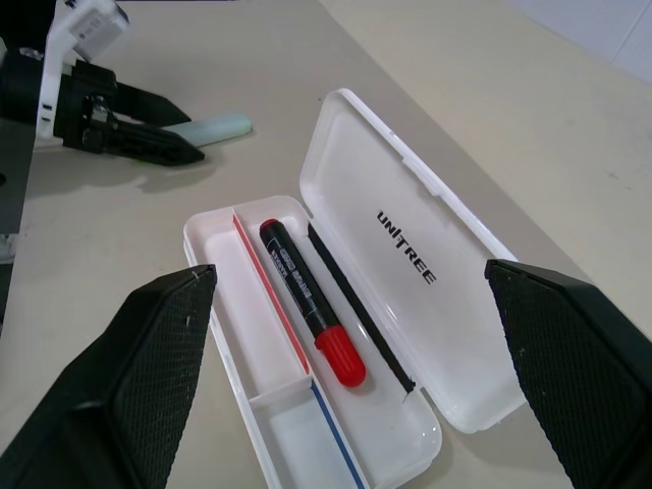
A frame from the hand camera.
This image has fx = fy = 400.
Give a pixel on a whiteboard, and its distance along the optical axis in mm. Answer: Not found.
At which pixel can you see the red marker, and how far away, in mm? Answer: (309,296), 239 millimetres
